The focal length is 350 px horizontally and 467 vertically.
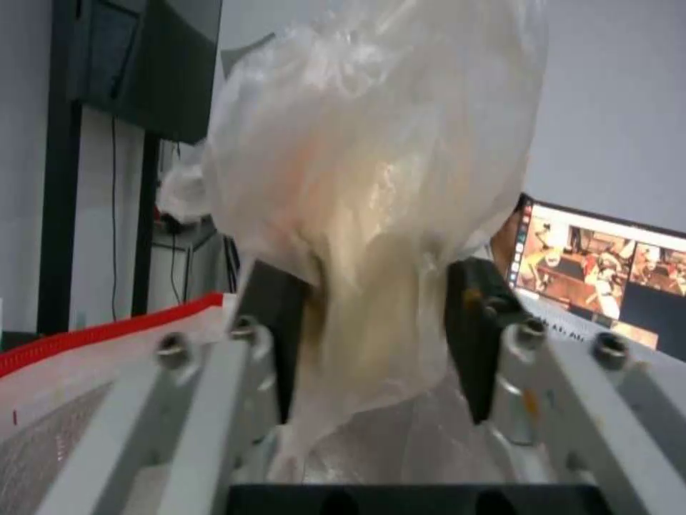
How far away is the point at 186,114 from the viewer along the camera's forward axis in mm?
1207

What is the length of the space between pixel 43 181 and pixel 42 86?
0.150m

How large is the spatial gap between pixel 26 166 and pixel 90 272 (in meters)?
0.386

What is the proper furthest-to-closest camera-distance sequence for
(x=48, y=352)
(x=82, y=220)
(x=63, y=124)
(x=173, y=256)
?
1. (x=173, y=256)
2. (x=82, y=220)
3. (x=63, y=124)
4. (x=48, y=352)

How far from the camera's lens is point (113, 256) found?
45.59 inches

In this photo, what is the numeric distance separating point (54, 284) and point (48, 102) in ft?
0.928

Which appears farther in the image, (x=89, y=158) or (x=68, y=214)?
(x=89, y=158)

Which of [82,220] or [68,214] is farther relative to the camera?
[82,220]

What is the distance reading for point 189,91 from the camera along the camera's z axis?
3.988 ft

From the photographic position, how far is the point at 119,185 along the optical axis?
1150mm

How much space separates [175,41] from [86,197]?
43.6cm

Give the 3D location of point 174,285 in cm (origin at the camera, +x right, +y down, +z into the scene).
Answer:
(-89.6, 12.5, 182.6)

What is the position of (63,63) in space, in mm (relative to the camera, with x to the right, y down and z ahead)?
(-544, -277, 672)

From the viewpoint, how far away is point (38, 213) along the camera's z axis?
0.763 meters

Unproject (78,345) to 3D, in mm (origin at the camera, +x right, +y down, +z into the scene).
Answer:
(-138, 36, 180)

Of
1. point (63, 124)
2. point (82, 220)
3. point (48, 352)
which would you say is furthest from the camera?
point (82, 220)

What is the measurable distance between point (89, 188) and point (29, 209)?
10.57 inches

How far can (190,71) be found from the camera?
1209 mm

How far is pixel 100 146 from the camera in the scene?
40.14 inches

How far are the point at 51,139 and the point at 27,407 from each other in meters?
0.728

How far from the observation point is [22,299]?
764mm

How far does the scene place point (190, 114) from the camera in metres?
1.240
